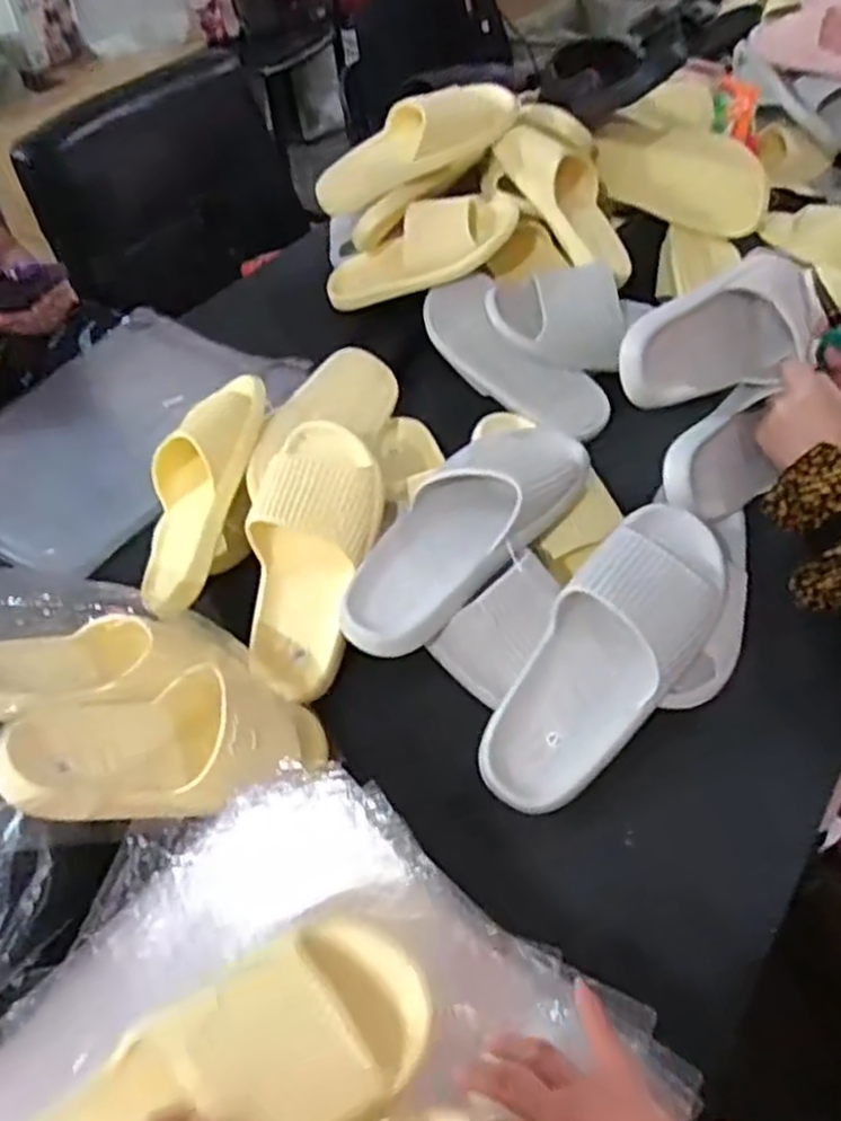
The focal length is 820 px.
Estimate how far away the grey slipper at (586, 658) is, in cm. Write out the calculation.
Edges: (708, 527), (496, 798)
Physical span across the line of sight: about 27.4 cm
Apparent span = sqrt((708 - 496)^2 + (798 - 527)^2) = 344 px
Distance from the camera = focal length * physical span / apparent span = 820 * 27.4 / 344 = 65.3 cm
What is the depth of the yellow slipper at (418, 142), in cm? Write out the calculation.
Edges: (315, 186), (517, 97)
Physical span across the line of sight: about 27.0 cm
Apparent span = sqrt((517 - 315)^2 + (186 - 97)^2) = 221 px
Distance from the camera = focal length * physical span / apparent span = 820 * 27.0 / 221 = 100.2 cm
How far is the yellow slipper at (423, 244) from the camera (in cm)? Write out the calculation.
Edges: (329, 277), (520, 218)
Physical span across the line of sight: about 24.6 cm
Apparent span = sqrt((520 - 329)^2 + (277 - 218)^2) = 200 px
Distance from the camera = focal length * physical span / apparent span = 820 * 24.6 / 200 = 100.9 cm
